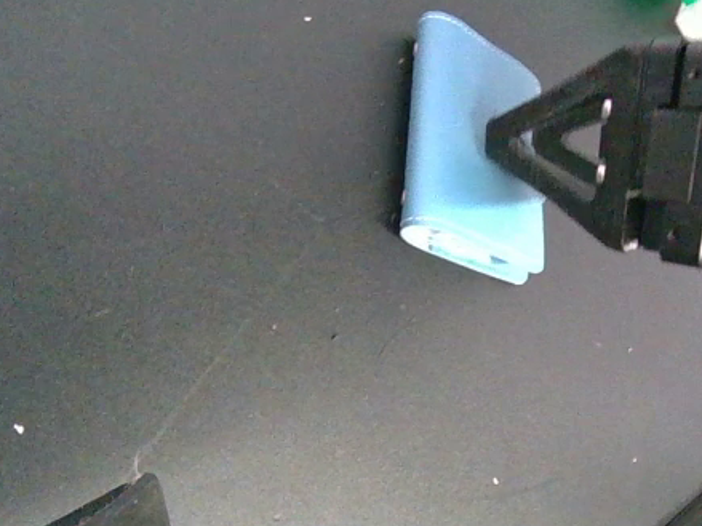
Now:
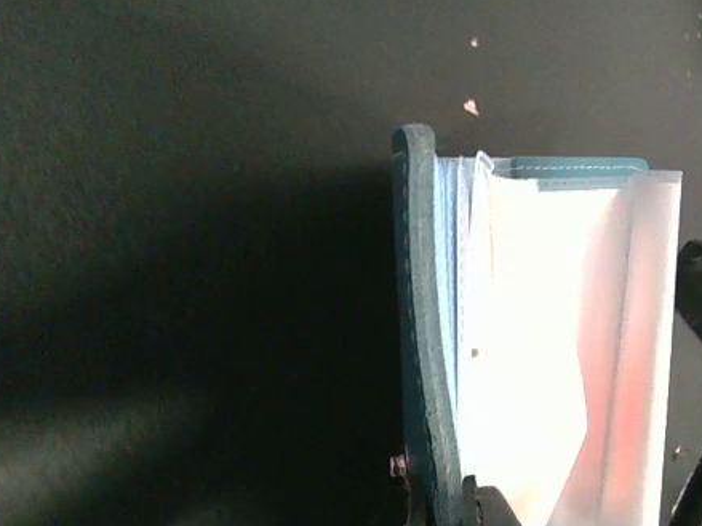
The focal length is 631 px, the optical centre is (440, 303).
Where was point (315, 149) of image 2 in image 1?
[354, 130]
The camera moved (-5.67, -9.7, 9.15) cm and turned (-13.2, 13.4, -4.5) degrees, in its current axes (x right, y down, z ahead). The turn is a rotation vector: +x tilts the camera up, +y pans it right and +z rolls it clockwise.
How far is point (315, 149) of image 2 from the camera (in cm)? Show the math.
In image 1: (354, 130)
Lens distortion: small
Corrected for the turn = (354, 130) rotated by (13.2, -13.4, 4.5) degrees = (201, -72)
Parallax in y = -72 - 149 = -221 px
Pixels from centre = -72 - 303 = -375 px
Depth = (focal length × move down - pixels from centre × move ahead) / parallax = (631 × (-9.7) - (-375) × 9.15) / (-221) = (-6120.7 - (-3431.25)) / (-221) = -2689.45 / (-221) = 12.2 cm
